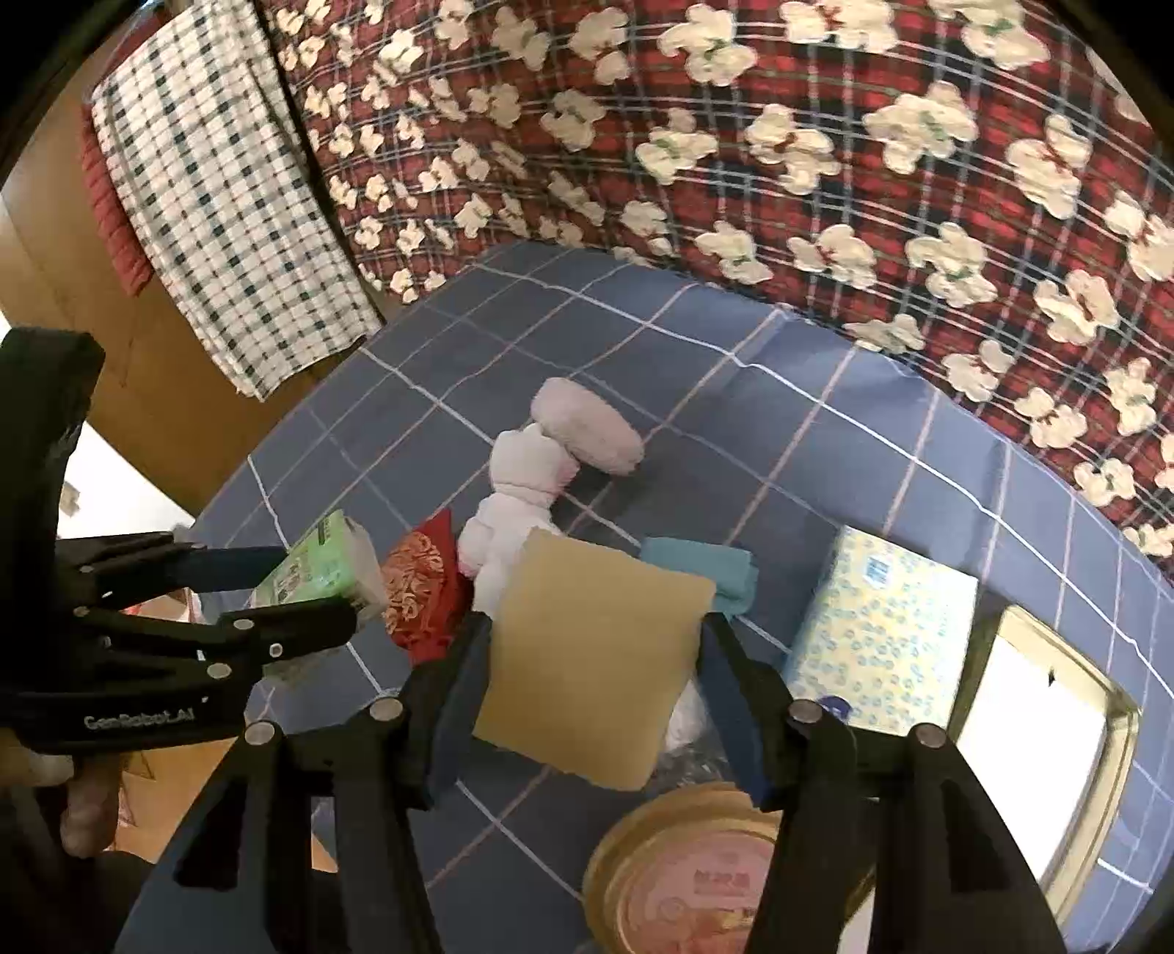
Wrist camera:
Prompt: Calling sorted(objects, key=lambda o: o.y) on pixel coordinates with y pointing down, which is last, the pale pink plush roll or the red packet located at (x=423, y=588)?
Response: the red packet

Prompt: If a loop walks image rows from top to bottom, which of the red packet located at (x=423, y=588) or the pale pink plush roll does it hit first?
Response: the pale pink plush roll

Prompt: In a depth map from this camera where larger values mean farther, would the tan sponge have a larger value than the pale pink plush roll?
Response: no

